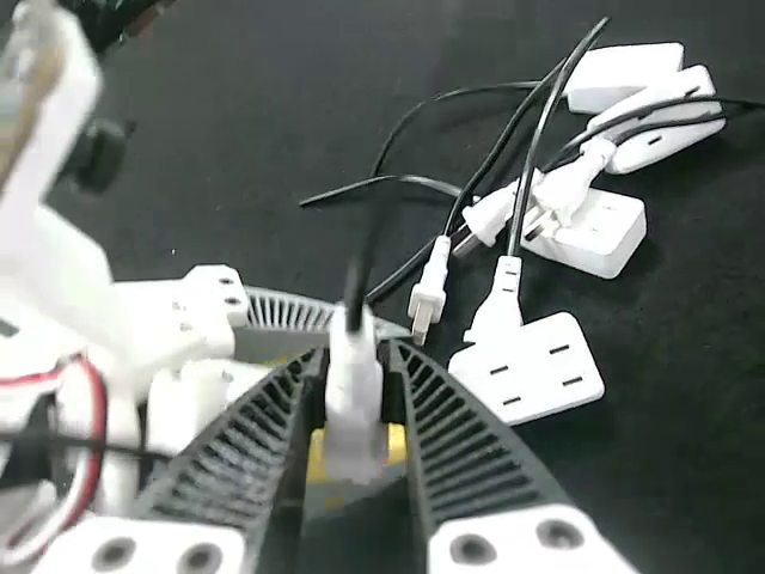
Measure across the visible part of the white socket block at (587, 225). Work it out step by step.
Actual size ≈ 3.2 cm
Endpoints: (573, 266), (600, 190)
Size in pixels = √((600 - 573)² + (266 - 190)²) = 81 px
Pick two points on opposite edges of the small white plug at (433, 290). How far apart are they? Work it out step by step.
Actual size ≈ 1.3 cm
Endpoints: (414, 284), (445, 294)
Size in pixels = √((445 - 414)² + (294 - 284)²) = 33 px
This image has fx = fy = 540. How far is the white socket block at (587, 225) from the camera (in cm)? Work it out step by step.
Distance from the camera = focal length · actual size / size in pixels = 540 · 3.2 / 81 = 21.3 cm
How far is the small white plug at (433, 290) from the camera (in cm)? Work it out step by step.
Distance from the camera = focal length · actual size / size in pixels = 540 · 1.3 / 33 = 21.3 cm
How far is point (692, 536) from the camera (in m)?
0.159
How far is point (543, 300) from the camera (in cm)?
21.5
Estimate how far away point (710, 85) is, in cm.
22.1
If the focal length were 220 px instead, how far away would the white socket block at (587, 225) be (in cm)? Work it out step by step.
Distance from the camera = focal length · actual size / size in pixels = 220 · 3.2 / 81 = 8.7 cm
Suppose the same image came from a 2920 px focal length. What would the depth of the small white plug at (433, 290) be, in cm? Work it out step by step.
Distance from the camera = focal length · actual size / size in pixels = 2920 · 1.3 / 33 = 115.0 cm
